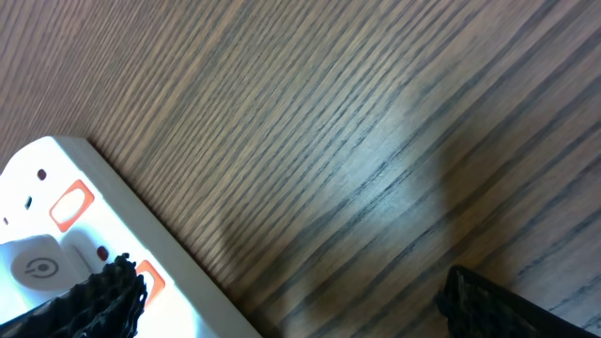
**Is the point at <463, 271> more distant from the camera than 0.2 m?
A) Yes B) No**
B

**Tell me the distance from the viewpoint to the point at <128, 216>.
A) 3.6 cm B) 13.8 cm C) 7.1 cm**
B

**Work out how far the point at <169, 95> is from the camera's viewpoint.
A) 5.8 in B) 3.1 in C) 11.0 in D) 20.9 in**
A

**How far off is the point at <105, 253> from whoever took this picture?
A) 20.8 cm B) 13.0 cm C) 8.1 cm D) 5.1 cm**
B

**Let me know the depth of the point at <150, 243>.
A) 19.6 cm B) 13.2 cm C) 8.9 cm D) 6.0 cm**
B

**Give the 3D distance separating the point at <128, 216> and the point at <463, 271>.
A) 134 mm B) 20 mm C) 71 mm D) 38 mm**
A

